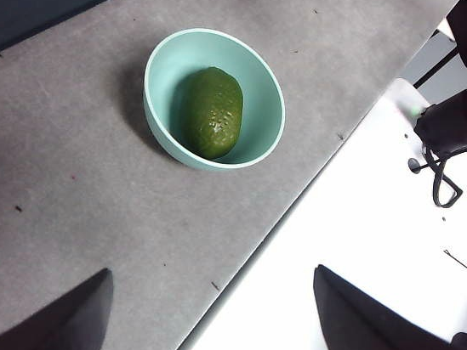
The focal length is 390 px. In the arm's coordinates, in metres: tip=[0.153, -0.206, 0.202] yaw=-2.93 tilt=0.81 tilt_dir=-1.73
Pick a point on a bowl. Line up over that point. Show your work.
Bowl: at (159, 82)
Going straight down, the gripper lands at: (125, 314)
Offset right in the image ≈ 0.008 m
Offset up in the image ≈ 0.183 m
Image right, in the arm's axes = (cos(yaw), sin(yaw)) = (cos(-2.93), sin(-2.93)) = (-0.978, -0.210)
Image up, in the arm's axes = (-sin(yaw), cos(yaw)) = (0.210, -0.978)
Move = offset right × image right + offset up × image up = 0.008 × (-0.978, -0.210) + 0.183 × (0.210, -0.978) = (0.031, -0.181) m
Goal = tip + move = (0.153, -0.206) + (0.031, -0.181) = (0.184, -0.387) m
Distance to move = √(0.031² + (-0.181)²) = 0.184 m
Already lined up (within 0.02 m)? 0.184 ≥ 0.02, so no
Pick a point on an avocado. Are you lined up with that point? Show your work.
Avocado: at (212, 111)
Going straight down, the gripper lands at: (125, 314)
Offset right in the image ≈ 0.046 m
Offset up in the image ≈ 0.149 m
Image right, in the arm's axes = (cos(yaw), sin(yaw)) = (cos(-2.93), sin(-2.93)) = (-0.978, -0.210)
Image up, in the arm's axes = (-sin(yaw), cos(yaw)) = (0.210, -0.978)
Move = offset right × image right + offset up × image up = 0.046 × (-0.978, -0.210) + 0.149 × (0.210, -0.978) = (-0.014, -0.155) m
Goal = tip + move = (0.153, -0.206) + (-0.014, -0.155) = (0.139, -0.361) m
Distance to move = √((-0.014)² + (-0.155)²) = 0.156 m
Lined up (within 0.02 m)? 0.156 ≥ 0.02, so no
